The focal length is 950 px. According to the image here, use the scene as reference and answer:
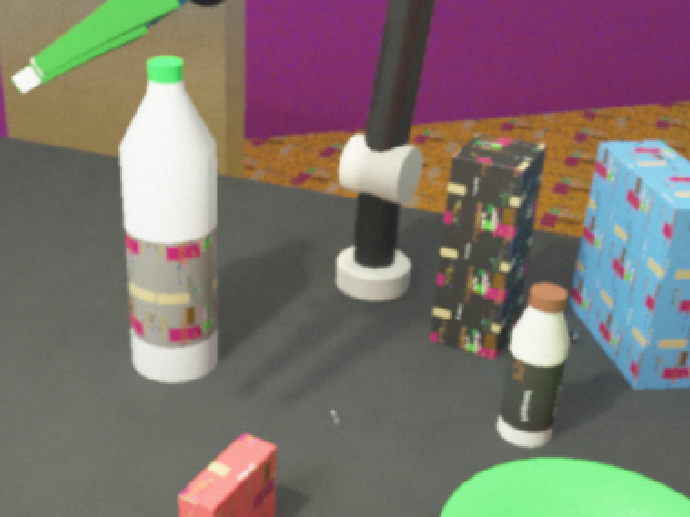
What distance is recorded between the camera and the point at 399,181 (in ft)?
3.380

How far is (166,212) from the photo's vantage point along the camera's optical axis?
846mm

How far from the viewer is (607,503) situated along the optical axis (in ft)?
2.646

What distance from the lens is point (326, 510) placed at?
785mm

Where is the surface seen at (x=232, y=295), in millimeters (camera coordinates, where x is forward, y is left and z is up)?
(1091, 131, -43)

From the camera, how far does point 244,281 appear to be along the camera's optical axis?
44.26 inches

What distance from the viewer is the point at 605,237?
3.363ft

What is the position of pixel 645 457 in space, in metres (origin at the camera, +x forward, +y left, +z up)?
(0.879, -0.263, -0.177)

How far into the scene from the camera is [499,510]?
0.787 m

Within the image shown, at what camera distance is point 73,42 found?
564 mm

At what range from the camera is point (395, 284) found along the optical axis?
1094 mm
